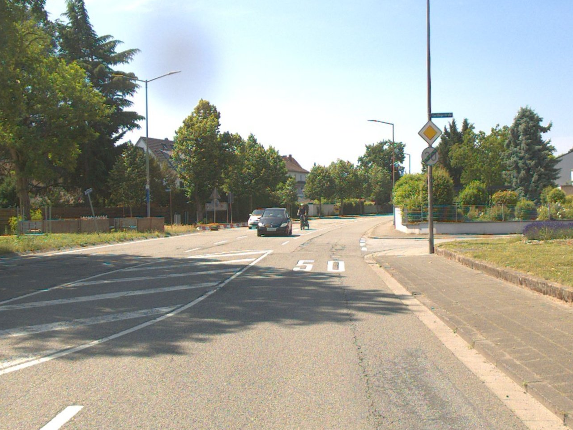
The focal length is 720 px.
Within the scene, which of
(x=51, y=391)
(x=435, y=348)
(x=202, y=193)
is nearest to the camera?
(x=51, y=391)

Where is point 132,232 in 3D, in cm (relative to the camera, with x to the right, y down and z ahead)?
(-887, 94, 4212)

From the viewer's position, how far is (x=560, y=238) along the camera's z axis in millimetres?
23008

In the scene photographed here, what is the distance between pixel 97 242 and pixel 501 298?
23.7m

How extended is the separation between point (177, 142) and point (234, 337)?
60.7 m

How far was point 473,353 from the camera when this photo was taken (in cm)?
817

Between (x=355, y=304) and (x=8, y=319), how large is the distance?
18.0ft

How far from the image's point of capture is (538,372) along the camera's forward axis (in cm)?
669

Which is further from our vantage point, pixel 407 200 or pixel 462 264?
pixel 407 200

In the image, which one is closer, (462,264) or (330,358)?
(330,358)

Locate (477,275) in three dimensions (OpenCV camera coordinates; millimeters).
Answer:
(4276, 1294, 16007)

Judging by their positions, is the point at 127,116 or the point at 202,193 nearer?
the point at 127,116

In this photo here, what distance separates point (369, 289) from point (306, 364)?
7.56 m

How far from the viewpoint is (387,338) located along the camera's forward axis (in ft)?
29.4

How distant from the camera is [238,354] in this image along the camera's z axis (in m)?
7.93

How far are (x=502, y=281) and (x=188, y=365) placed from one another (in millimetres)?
9047

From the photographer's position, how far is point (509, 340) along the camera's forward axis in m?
8.32

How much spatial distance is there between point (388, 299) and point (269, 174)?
6546 centimetres

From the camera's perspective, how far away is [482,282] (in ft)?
47.2

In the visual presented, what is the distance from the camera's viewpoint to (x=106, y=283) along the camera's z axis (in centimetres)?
1557

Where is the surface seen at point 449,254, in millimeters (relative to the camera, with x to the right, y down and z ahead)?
(4730, 1080, 20851)

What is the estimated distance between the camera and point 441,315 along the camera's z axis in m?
10.8

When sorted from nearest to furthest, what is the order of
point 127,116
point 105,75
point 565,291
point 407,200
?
point 565,291 < point 407,200 < point 105,75 < point 127,116
